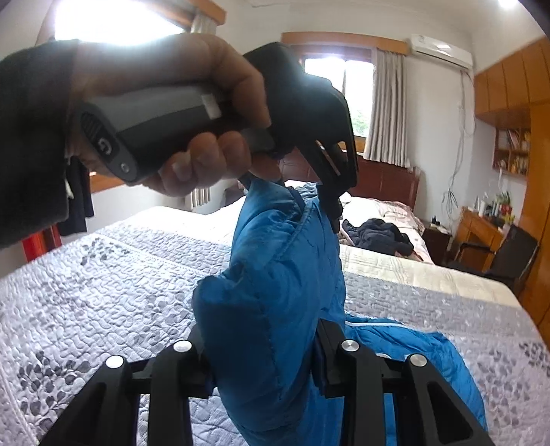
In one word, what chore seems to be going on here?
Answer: Folding
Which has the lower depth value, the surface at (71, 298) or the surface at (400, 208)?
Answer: the surface at (71, 298)
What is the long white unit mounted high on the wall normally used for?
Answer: It is an air conditioner, normally used to cool the room.
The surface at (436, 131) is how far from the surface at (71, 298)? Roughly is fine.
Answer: around 334 cm
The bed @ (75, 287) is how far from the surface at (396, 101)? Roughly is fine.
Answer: around 312 cm
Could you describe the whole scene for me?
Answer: A black gripper is holding up part of a blue piece of fabric above a pale surface with a small dark pattern. Behind it is a bright room with a dark headboard, curtained windows, a wall-mounted air conditioner and wooden cabinets. A person's hand and dark sleeve are visible at the upper left, beside a second black device.
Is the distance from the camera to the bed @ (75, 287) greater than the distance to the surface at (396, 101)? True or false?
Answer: false
